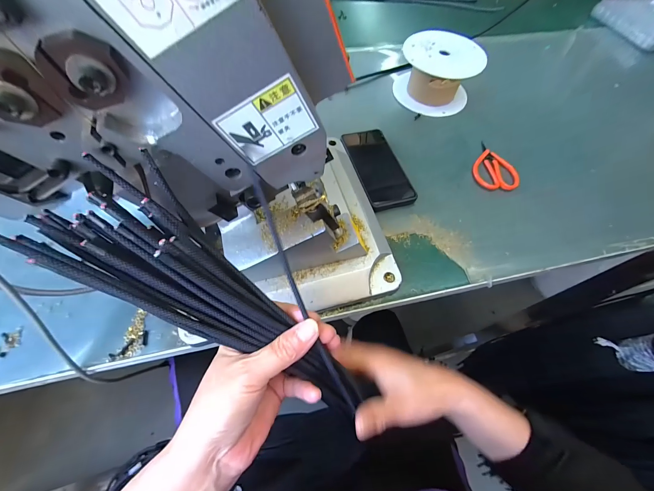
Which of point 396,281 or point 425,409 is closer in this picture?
point 425,409

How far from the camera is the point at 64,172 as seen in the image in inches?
6.50

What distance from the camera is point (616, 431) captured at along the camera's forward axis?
44.9 cm

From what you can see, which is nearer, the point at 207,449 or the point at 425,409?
the point at 207,449

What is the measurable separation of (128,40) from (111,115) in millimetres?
50

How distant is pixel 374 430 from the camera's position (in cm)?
22.4

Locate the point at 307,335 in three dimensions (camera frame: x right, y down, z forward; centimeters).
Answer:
(-1.3, 6.1, 19.3)

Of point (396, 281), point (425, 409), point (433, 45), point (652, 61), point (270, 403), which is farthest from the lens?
point (652, 61)

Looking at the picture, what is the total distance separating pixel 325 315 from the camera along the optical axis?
13.94 inches

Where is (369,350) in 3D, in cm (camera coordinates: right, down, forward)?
(4.3, 10.6, 28.7)

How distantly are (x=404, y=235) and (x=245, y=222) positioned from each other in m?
0.227

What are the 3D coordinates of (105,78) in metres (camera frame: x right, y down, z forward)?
(-0.100, -0.075, 0.128)

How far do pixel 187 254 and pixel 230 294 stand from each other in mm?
38

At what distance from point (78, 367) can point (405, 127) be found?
0.595m

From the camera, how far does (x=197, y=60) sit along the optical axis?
130 mm

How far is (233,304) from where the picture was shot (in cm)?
18.2

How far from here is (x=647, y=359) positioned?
0.324m

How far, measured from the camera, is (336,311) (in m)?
0.358

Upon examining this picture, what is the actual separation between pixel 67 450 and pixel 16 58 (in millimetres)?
1496

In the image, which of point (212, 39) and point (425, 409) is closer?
point (212, 39)

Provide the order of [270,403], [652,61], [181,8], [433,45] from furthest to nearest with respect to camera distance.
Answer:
[652,61] → [433,45] → [270,403] → [181,8]

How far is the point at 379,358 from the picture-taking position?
277mm

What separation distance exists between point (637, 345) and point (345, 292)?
1.133 ft
